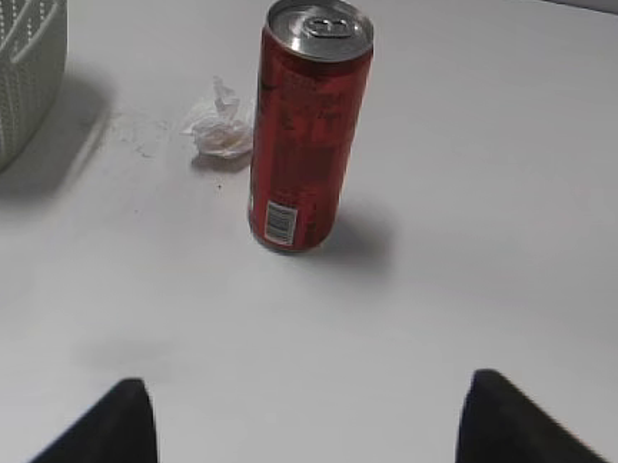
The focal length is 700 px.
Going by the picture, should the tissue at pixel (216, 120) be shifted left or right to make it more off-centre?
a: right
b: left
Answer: b: left
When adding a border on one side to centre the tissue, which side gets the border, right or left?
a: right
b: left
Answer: b: left
